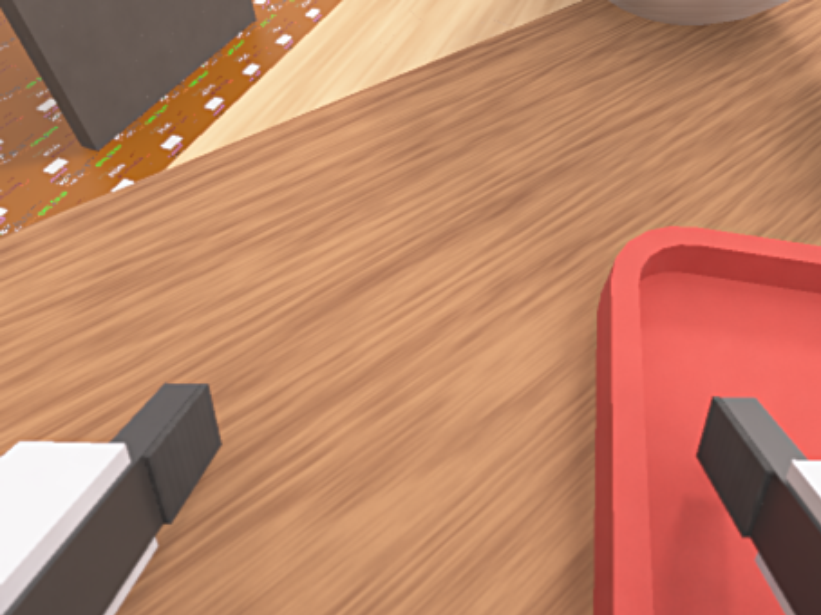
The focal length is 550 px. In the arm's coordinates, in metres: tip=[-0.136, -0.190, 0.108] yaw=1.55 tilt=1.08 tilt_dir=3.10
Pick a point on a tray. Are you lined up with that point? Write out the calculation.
Tray: pixel (742, 340)
Where the gripper would land, going straight down: (456, 441)
Offset right in the picture ≈ 0.076 m
Offset up in the picture ≈ 0.033 m
Picture right, in the arm's axes = (cos(yaw), sin(yaw)) = (cos(1.55), sin(1.55)) = (0.021, 1.000)
Picture up, in the arm's axes = (-sin(yaw), cos(yaw)) = (-1.000, 0.021)
Move = offset right × picture right + offset up × picture up = 0.076 × (0.021, 1.000) + 0.033 × (-1.000, 0.021) = (-0.031, 0.077) m
Target = tip + move = (-0.136, -0.190) + (-0.031, 0.077) = (-0.167, -0.113) m
Length of the move = √((-0.031)² + 0.077²) = 0.083 m
Lined up (within 0.02 m)? 0.083 ≥ 0.02, so no
